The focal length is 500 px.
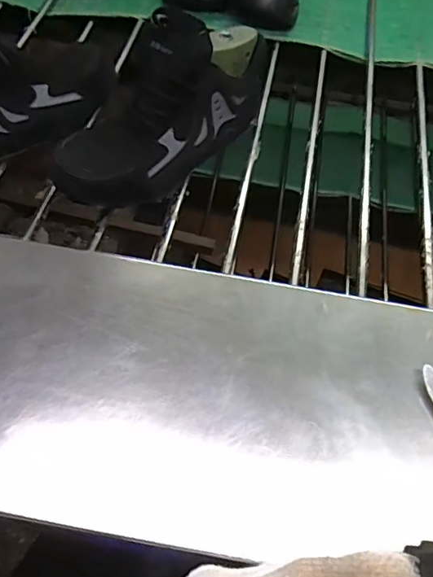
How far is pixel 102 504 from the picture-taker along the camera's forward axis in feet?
1.159

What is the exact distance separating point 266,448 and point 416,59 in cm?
63.9

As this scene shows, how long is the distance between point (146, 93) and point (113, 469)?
1.228ft

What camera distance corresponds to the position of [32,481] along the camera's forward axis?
1.155 feet

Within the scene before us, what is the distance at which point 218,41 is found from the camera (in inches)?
21.23

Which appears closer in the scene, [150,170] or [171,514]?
[171,514]

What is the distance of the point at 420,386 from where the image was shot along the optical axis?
0.415 metres

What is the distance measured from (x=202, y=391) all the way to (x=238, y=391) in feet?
0.096

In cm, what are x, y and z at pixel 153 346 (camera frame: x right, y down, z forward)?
(-5.4, 5.0, 42.5)

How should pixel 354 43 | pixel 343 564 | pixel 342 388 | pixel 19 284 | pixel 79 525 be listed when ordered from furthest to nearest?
pixel 354 43
pixel 19 284
pixel 342 388
pixel 79 525
pixel 343 564

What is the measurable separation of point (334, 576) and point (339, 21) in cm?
77.1

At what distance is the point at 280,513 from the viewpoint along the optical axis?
0.354 m

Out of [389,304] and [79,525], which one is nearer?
[79,525]

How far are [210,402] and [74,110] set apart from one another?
1.330ft

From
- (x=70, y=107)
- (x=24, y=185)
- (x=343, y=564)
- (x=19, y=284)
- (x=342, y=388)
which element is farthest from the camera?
(x=24, y=185)

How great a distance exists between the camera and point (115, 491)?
0.359 m

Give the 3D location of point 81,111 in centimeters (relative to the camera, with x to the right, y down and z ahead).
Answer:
(-16.4, -21.7, 61.3)

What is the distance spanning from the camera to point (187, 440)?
0.379 metres

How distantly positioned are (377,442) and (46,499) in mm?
250

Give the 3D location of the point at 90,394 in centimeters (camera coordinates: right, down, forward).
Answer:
(-10.1, 8.5, 39.7)

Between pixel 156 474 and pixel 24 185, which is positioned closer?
pixel 156 474

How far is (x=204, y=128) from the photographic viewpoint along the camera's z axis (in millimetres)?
551

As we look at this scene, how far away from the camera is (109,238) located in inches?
32.19
